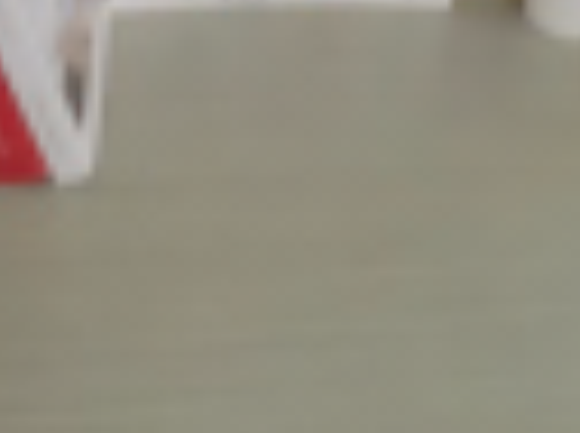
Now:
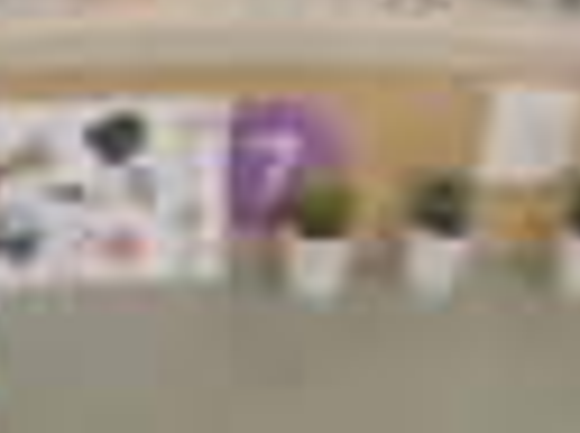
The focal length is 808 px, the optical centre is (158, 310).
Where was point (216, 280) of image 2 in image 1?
[443, 10]
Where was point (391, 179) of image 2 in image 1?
out of view
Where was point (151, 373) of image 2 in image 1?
[398, 115]
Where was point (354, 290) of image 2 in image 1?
out of view
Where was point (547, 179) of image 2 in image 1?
out of view
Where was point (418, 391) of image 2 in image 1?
out of view
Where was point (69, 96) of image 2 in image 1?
out of view
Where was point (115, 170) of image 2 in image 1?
out of view
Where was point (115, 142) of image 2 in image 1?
out of view
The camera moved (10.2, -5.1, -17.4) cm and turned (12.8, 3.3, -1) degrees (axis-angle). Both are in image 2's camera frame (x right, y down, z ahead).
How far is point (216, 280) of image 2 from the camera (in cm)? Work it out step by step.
Match in image 1: (443, 10)
Lens distortion: too large to triangulate
Depth by eye ≈ 66.2 cm
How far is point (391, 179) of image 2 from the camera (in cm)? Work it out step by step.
Match in image 1: out of view, so can't triangulate
Depth by eye ≈ 64.9 cm
